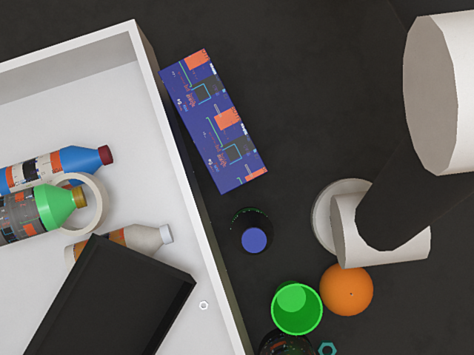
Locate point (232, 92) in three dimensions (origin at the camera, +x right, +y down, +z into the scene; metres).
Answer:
(-0.006, -0.136, 0.943)

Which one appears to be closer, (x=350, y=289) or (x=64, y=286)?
(x=64, y=286)

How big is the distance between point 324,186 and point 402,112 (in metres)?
0.173

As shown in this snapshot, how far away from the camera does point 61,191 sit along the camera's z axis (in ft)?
2.696

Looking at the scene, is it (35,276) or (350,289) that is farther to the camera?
(35,276)

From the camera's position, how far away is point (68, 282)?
77.4 cm

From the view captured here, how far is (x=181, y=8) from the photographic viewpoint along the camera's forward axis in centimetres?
94.3

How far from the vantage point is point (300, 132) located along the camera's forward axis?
0.943 meters

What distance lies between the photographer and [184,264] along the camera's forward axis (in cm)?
93.9

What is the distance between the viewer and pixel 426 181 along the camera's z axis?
0.452m

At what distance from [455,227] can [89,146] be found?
596mm

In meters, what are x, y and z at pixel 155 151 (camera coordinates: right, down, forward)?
(-0.129, -0.041, 0.940)

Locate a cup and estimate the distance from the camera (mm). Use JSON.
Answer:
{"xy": [296, 308], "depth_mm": 938}

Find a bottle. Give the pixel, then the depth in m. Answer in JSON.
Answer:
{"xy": [251, 231], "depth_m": 0.712}

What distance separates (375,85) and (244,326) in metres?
0.433

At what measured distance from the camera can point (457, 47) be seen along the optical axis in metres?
0.310

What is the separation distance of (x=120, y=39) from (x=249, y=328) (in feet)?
1.589

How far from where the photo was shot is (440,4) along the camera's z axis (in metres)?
0.359

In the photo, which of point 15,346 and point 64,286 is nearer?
point 64,286
